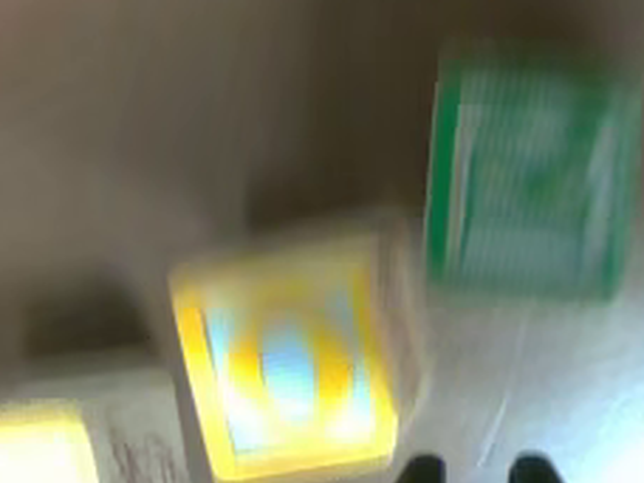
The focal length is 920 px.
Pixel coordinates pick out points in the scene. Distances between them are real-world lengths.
> distance from the spot at (x=631, y=391) to the spot at (x=300, y=66)?
Roughly 8.1 cm in a straight line.
> distance from the spot at (x=436, y=365) to the spot at (x=617, y=478)?
Roughly 3.7 cm in a straight line.
> distance from the spot at (x=346, y=83) to the spot at (x=591, y=100)?
Roughly 5.3 cm in a straight line.
> Depth of the spot at (x=300, y=66) from the viewer?
I'd estimate 16.2 cm.
> Depth-wise, which is further back, the spot at (x=436, y=365) or the spot at (x=591, y=100)?
the spot at (x=436, y=365)
